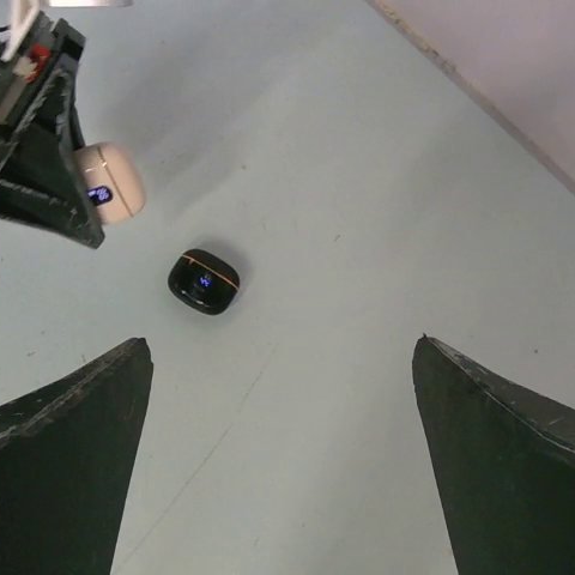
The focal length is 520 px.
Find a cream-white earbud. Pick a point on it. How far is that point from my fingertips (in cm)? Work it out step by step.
Where the fingertips would meet: at (281, 349), depth ≈ 14.9 cm
Cream-white earbud: at (112, 176), depth ≈ 32.4 cm
Ahead = object depth − fingertip depth = 32.4 − 14.9 = 17.5 cm
Right of the fingertips ≈ -10.8 cm
Down from the fingertips ≈ -8.8 cm
Distance = √(ahead² + right² + down²) = √(17.5² + (-10.8)² + (-8.8)²) = 22.4 cm
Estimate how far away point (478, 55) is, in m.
0.54
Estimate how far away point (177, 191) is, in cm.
44.3
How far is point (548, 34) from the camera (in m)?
0.48
